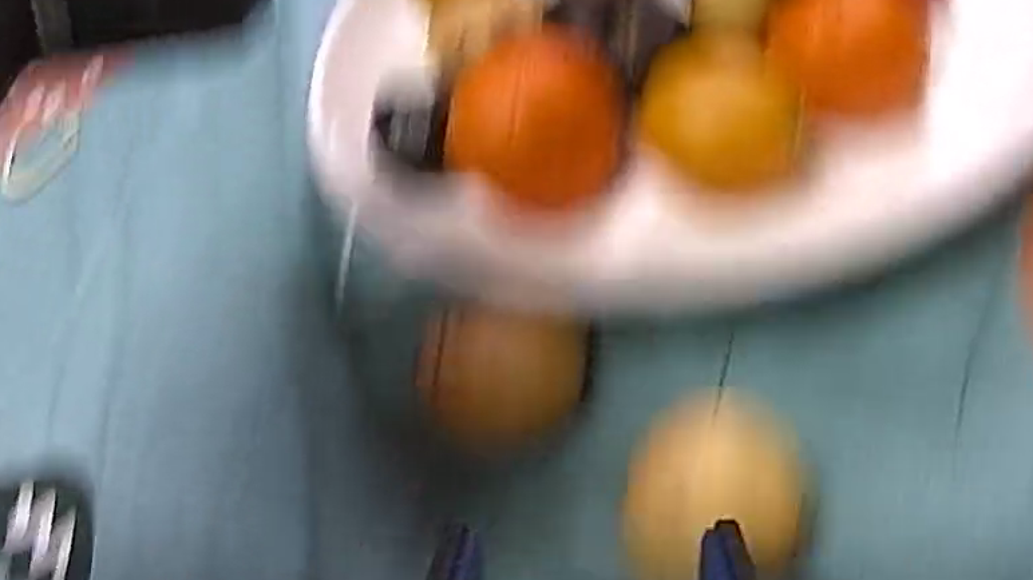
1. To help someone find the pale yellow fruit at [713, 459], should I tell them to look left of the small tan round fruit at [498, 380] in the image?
no
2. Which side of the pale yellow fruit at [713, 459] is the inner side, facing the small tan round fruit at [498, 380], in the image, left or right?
left
